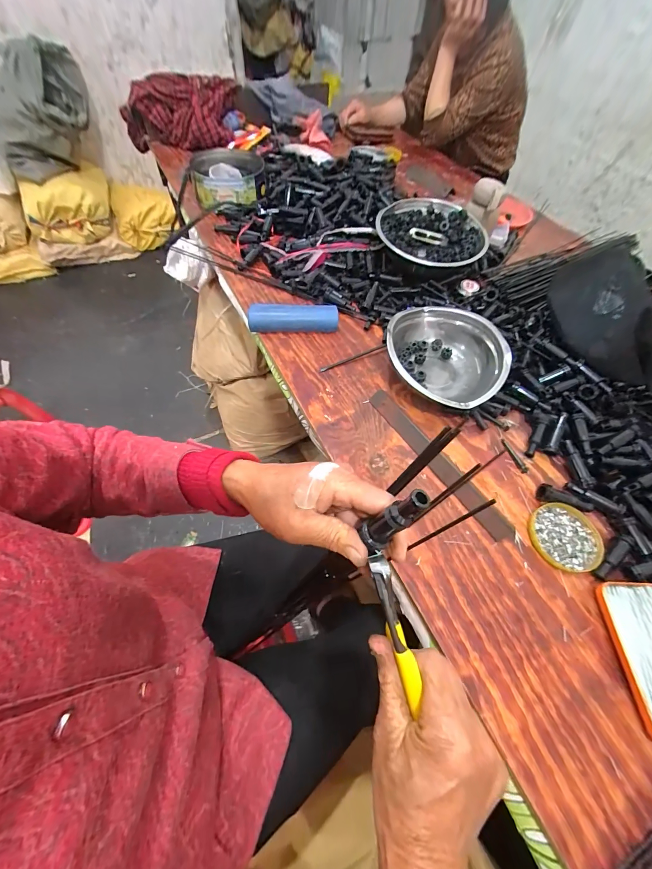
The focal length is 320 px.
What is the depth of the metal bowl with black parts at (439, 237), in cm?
69.3
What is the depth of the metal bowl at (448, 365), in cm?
53.3
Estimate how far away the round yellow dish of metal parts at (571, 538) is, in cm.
41.4
